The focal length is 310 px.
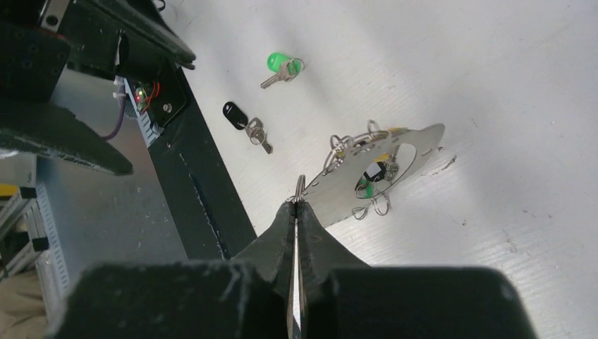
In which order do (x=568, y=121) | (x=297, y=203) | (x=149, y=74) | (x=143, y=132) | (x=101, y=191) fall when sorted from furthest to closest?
(x=101, y=191) → (x=143, y=132) → (x=149, y=74) → (x=568, y=121) → (x=297, y=203)

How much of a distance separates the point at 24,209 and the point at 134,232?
1.304ft

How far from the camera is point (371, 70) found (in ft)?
1.040

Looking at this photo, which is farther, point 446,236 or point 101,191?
point 101,191

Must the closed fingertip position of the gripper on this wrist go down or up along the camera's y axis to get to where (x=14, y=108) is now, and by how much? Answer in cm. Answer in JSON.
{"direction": "up", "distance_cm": 5.2}

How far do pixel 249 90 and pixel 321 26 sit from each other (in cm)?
11.8

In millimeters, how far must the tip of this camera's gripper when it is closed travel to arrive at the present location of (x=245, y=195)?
253

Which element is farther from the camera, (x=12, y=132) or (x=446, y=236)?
(x=446, y=236)

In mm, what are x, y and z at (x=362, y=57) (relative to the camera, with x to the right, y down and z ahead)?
(66, -121, 322)

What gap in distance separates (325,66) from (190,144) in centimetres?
22.7

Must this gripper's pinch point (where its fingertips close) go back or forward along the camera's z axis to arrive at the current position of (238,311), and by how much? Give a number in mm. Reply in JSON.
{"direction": "back", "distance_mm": 119}

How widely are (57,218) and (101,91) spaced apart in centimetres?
28.8

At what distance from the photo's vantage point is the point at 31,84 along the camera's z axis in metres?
0.177

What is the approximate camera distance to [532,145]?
25.0 cm

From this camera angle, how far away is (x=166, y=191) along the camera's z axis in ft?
1.524

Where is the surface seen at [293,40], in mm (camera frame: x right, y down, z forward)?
(-7, -157, 363)

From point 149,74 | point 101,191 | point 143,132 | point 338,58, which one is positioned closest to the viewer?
point 338,58

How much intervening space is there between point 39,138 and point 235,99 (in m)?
0.267

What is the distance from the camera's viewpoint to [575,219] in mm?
237

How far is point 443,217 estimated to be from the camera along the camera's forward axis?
11.09 inches

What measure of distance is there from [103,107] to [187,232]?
1.007 feet

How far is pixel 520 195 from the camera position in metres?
0.254

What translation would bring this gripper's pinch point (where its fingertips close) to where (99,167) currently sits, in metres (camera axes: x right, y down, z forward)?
(-0.108, -0.021, 0.016)

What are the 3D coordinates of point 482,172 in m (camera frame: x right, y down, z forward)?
(0.162, 0.000, 0.267)

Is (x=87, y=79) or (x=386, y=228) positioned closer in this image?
(x=386, y=228)

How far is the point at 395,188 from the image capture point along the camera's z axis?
0.302 metres

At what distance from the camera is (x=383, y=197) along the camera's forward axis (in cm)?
30.7
